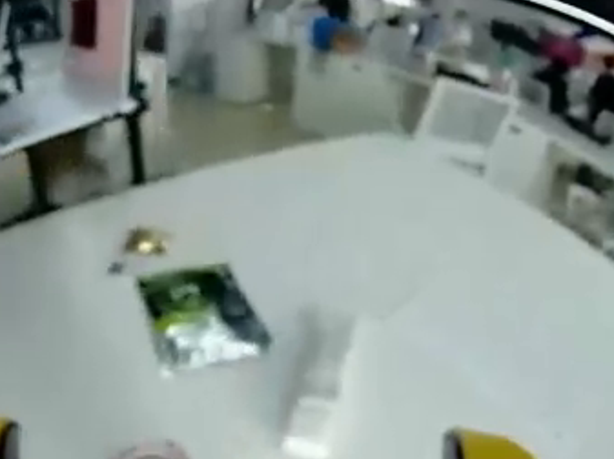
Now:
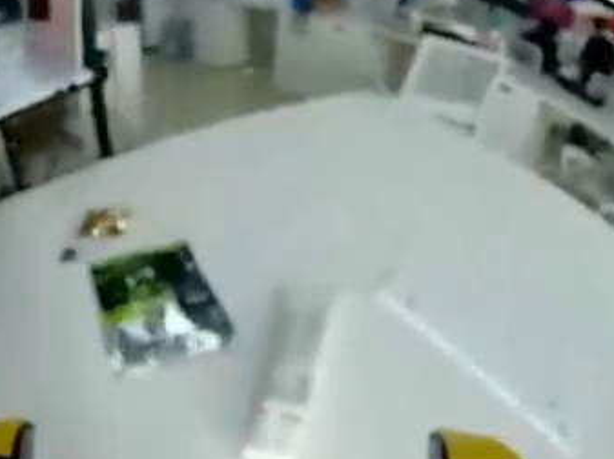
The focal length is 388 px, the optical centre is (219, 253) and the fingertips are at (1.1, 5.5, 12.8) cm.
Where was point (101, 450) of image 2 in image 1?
[150, 440]
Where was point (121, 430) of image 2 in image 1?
[169, 423]
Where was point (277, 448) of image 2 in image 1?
[312, 438]
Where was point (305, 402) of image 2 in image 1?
[336, 402]
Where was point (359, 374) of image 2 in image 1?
[380, 384]
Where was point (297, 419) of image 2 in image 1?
[329, 416]
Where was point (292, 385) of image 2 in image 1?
[324, 386]
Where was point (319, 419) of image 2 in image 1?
[347, 420]
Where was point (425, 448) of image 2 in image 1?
[440, 449]
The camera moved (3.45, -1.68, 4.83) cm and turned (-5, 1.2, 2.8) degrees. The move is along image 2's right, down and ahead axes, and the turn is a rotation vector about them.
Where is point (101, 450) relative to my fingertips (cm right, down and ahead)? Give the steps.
Match in image 1: (150, 440)
Lens distortion: too large to triangulate
Estimated depth ≈ 26.6 cm
Right of the camera ≈ -9.3 cm
Down from the camera ≈ 15.5 cm
From the fingertips = (right, down, depth) − fingertips = (-9.3, 15.5, 26.6) − (1.1, 5.5, 12.8) = (-10.4, 10.0, 13.8) cm
Would closing now pinch that exact spot? no
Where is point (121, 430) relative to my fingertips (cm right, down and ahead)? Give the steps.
Match in image 1: (169, 423)
Lens distortion: too large to triangulate
Estimated depth ≈ 28.0 cm
Right of the camera ≈ -7.8 cm
Down from the camera ≈ 14.2 cm
From the fingertips = (right, down, depth) − fingertips = (-7.8, 14.2, 28.0) − (1.1, 5.5, 12.8) = (-8.9, 8.7, 15.2) cm
Would closing now pinch that exact spot? no
